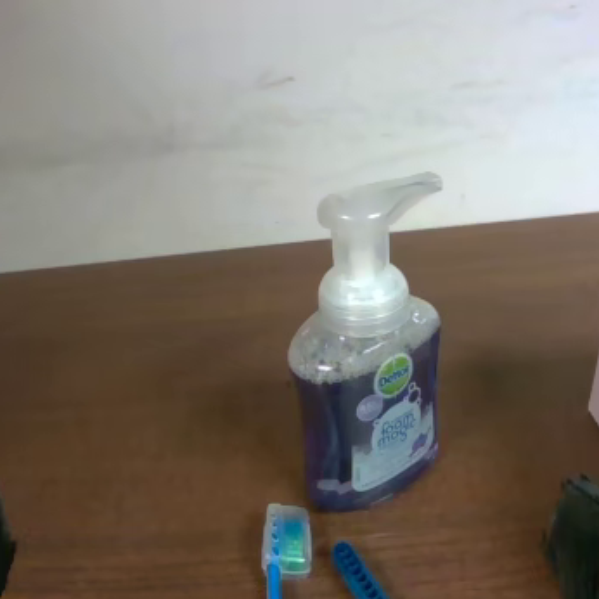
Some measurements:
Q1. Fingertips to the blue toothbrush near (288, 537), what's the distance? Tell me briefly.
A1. The separation between the fingertips and the blue toothbrush near (288, 537) measures 20 cm.

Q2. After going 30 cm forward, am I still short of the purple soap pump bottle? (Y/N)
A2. N

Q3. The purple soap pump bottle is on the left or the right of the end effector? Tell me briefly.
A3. The purple soap pump bottle lies to the gripper's right.

